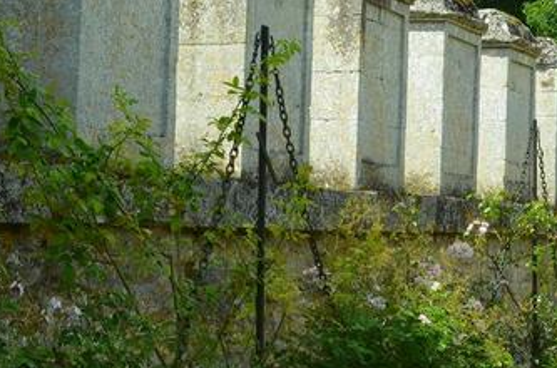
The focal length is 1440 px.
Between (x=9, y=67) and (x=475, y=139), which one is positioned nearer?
(x=9, y=67)

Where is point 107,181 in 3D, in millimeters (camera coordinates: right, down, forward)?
(-478, -8, 4138)

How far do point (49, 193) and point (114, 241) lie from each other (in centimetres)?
43

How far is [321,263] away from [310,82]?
84 centimetres

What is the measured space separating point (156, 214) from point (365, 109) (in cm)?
208

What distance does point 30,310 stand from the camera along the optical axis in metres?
4.39

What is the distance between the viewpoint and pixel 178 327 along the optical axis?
13.8ft

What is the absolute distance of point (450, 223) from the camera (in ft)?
24.7

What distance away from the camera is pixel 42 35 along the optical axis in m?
4.72

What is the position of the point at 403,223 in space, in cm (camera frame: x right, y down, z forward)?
(58, 18, 662)

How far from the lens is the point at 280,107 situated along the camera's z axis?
17.2 feet

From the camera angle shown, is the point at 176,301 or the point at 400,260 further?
the point at 400,260

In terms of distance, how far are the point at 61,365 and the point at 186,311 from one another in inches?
19.2

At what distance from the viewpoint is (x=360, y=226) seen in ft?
19.7

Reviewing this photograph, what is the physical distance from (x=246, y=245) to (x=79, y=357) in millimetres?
1663

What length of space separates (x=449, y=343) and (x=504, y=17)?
12.2 feet

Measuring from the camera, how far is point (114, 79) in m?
4.89

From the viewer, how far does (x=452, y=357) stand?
5.58m

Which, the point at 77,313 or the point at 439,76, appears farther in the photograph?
the point at 439,76

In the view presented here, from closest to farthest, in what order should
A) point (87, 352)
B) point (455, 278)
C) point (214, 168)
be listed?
1. point (87, 352)
2. point (214, 168)
3. point (455, 278)

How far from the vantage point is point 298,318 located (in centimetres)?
591

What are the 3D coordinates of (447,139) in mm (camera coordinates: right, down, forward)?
(899, -236, 7652)

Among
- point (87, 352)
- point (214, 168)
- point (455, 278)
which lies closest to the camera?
point (87, 352)
